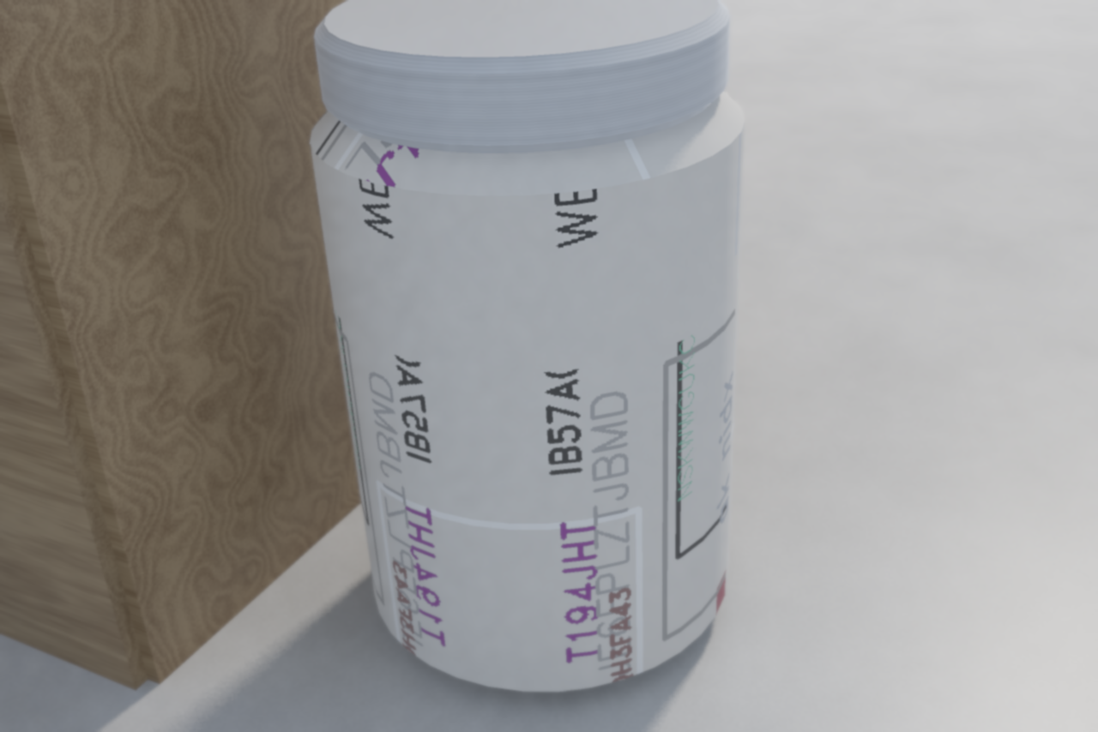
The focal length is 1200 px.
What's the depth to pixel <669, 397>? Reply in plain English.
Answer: The camera sees pixel <669, 397> at a depth of 21.0 cm.
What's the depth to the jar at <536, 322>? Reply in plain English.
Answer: The camera sees the jar at <536, 322> at a depth of 19.5 cm.
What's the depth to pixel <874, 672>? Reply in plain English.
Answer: The camera sees pixel <874, 672> at a depth of 24.2 cm.
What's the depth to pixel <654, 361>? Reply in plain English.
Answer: The camera sees pixel <654, 361> at a depth of 20.5 cm.
